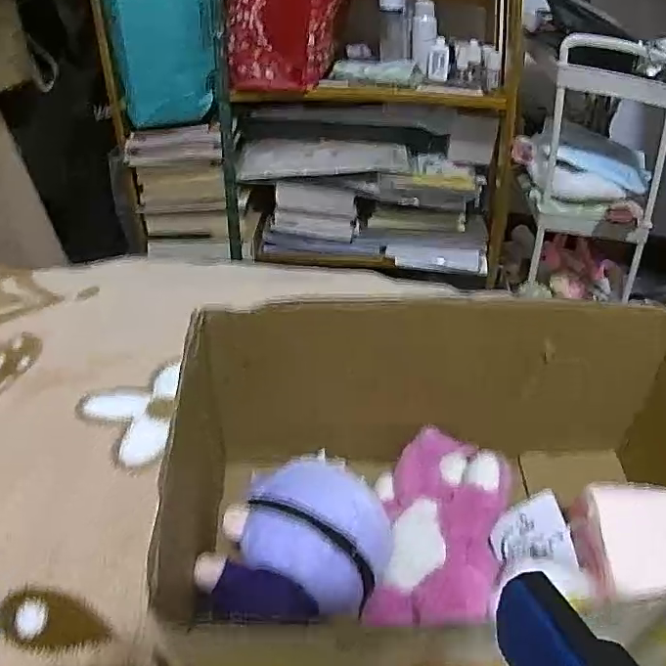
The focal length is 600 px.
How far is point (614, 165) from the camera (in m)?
0.77
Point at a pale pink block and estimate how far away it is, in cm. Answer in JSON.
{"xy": [639, 545], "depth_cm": 21.6}
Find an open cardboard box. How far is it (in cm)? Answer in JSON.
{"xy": [414, 374], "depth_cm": 27.8}
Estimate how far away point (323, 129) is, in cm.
100.3
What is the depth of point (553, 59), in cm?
65.3
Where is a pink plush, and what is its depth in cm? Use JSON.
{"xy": [438, 525], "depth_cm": 24.7}
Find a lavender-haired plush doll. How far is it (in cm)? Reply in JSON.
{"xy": [316, 535], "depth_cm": 23.5}
